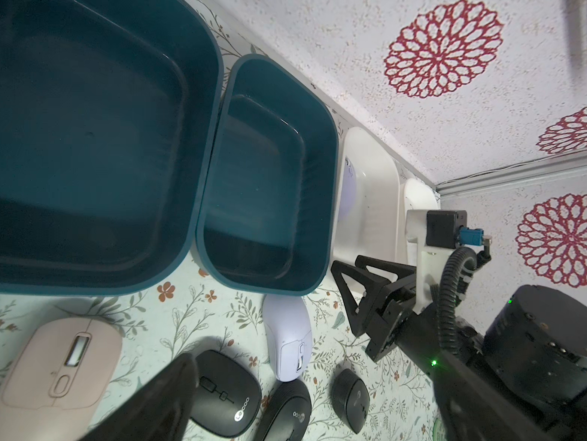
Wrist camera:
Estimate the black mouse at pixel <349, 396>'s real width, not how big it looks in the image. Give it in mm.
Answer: about 77 millimeters
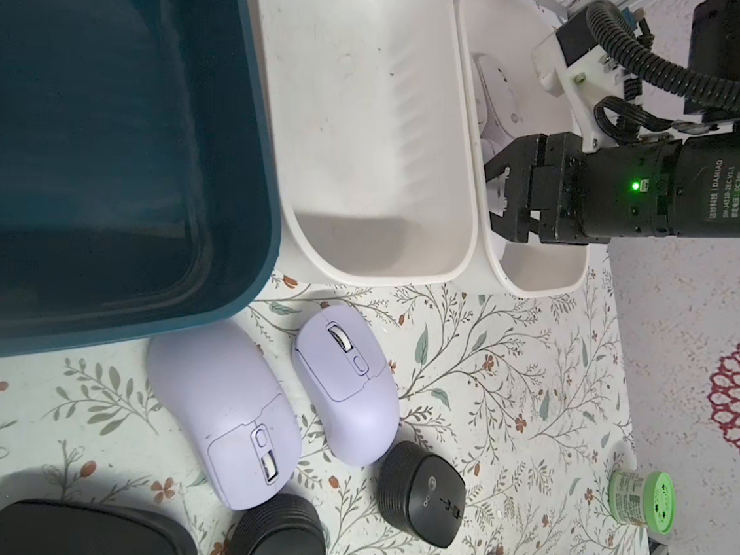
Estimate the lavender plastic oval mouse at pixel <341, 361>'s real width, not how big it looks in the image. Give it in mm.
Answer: about 55 millimeters
